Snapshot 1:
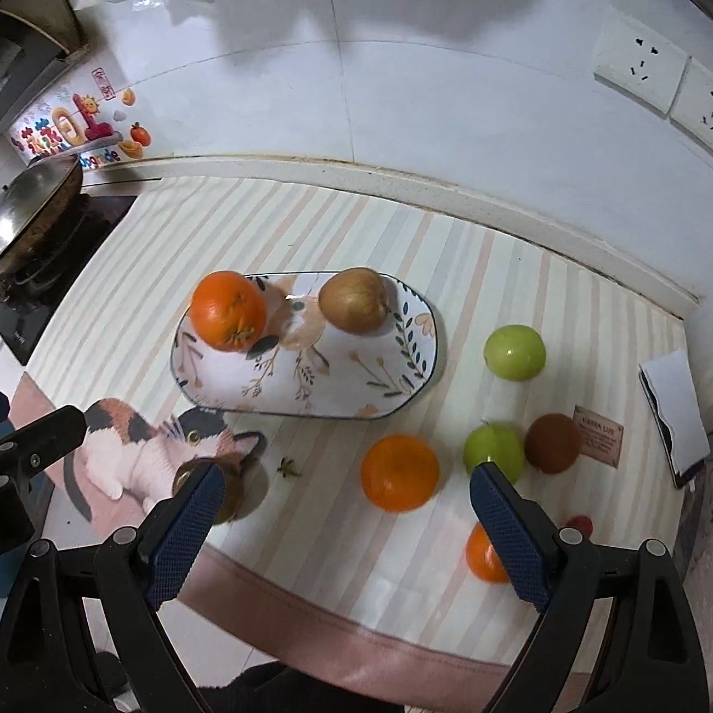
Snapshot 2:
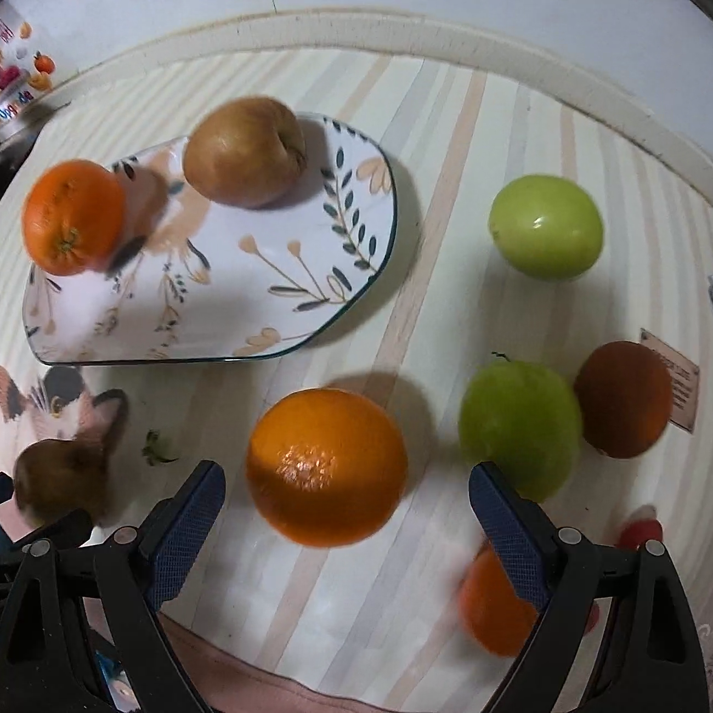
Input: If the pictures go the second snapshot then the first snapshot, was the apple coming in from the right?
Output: no
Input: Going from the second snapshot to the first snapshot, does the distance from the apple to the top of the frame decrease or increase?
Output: increase
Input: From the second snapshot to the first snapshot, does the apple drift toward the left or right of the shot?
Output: right
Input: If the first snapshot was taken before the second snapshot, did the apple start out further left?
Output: no
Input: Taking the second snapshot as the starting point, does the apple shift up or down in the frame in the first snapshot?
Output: down
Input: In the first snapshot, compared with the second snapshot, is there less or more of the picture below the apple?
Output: less
